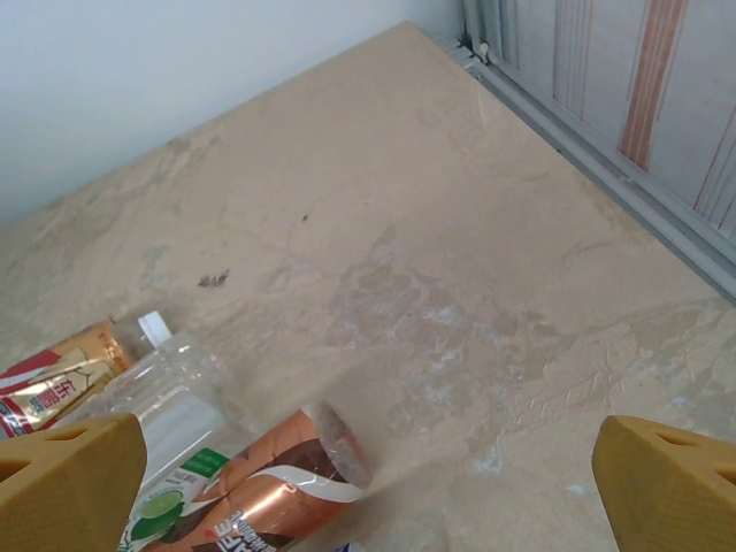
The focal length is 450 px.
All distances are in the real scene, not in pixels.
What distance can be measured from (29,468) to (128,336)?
0.31 metres

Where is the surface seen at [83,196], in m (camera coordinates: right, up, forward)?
(-0.356, 0.097, 0.567)

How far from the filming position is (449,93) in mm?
464

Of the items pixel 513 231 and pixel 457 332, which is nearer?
pixel 457 332

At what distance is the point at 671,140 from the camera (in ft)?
1.15

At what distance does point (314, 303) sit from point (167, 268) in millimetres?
173

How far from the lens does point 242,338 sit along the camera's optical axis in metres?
0.36

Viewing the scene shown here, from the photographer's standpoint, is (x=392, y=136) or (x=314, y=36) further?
(x=314, y=36)

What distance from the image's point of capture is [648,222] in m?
0.34

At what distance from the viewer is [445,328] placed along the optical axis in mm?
316

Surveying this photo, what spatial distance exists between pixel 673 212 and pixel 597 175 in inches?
2.50

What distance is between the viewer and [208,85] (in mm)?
558

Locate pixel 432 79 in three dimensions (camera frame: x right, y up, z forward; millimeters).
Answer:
(73, 208, 486)

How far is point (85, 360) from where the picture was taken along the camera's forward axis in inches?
12.99

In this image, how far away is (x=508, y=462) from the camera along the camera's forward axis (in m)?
0.26

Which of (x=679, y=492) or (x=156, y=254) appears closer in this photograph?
(x=679, y=492)

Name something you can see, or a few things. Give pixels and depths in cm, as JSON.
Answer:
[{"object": "copper-brown bottle", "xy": [265, 489], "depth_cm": 22.7}]

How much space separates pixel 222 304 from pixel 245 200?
0.406 ft
